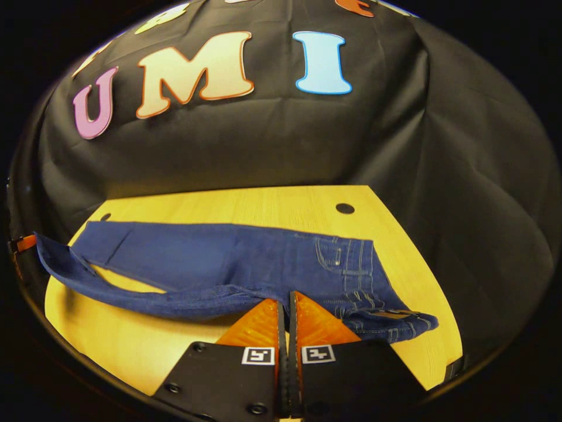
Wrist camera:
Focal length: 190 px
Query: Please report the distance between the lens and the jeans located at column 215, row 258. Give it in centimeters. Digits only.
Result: 36.0
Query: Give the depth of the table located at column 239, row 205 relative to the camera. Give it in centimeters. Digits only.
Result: 55.7
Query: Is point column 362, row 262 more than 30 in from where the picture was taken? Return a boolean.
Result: False
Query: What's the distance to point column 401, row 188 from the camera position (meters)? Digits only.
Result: 0.705
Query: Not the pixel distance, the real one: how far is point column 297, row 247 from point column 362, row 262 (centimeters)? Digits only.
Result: 14.2
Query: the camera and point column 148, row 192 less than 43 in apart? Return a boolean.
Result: True
